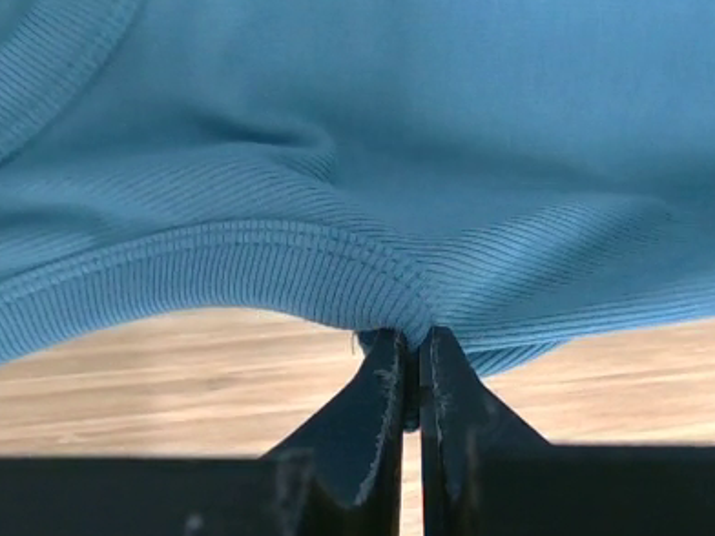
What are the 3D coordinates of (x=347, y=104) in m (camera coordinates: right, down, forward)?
(-0.002, -0.042, 0.183)

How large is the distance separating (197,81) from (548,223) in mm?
94

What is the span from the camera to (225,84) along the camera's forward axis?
0.579 ft

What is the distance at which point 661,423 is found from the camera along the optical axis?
0.26 m

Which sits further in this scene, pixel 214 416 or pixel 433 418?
pixel 214 416

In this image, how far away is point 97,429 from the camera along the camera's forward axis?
0.759ft

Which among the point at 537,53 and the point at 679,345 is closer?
the point at 537,53

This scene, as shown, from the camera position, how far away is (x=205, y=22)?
0.558ft

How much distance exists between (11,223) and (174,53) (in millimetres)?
58

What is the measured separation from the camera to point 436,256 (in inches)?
6.96

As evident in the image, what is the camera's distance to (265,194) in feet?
0.57

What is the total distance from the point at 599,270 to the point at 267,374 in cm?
10.6

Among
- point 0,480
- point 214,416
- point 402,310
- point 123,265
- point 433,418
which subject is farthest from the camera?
point 214,416

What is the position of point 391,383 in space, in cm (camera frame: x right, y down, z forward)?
(0.5, 1.7, 10.5)

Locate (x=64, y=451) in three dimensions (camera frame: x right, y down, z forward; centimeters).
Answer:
(-9.0, 5.7, 23.4)

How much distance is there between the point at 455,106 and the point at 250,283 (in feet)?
0.23

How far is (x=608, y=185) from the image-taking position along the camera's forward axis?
0.648ft

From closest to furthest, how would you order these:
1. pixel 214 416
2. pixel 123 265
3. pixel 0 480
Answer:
pixel 0 480 → pixel 123 265 → pixel 214 416

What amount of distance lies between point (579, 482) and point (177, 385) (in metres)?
0.21

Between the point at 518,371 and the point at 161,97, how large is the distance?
14.0 centimetres

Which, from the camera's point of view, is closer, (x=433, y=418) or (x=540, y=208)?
(x=433, y=418)

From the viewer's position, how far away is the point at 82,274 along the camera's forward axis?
0.18 m

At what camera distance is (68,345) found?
0.707 ft
